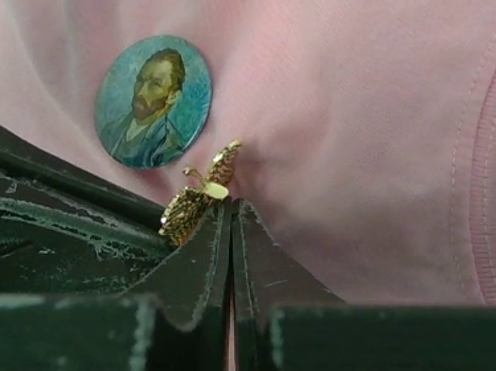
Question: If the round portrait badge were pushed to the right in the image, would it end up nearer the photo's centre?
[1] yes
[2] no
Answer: [1]

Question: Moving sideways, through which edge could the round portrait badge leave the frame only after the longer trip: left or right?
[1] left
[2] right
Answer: [2]

